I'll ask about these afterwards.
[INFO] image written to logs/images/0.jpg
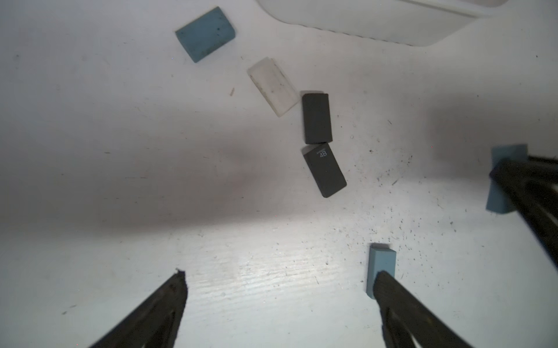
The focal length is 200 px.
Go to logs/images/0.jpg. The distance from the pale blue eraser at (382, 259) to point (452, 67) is 226 millimetres.
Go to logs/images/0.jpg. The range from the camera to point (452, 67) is 231 millimetres.
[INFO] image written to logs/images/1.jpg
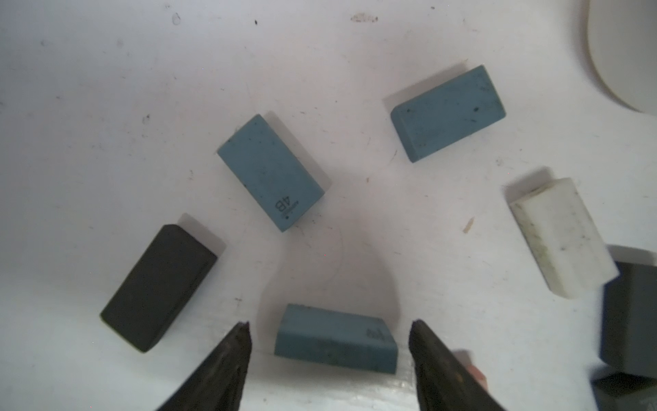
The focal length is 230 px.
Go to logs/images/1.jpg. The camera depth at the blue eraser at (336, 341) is 85 millimetres.
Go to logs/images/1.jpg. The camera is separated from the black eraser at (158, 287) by 98 millimetres.
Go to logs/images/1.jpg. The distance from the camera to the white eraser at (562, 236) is 99 millimetres.
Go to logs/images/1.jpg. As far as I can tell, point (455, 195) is 108 millimetres from the camera.
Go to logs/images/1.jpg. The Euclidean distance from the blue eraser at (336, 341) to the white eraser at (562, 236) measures 105 millimetres.
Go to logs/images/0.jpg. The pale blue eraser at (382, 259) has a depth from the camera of 192 millimetres.
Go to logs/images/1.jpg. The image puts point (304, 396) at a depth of 104 millimetres.
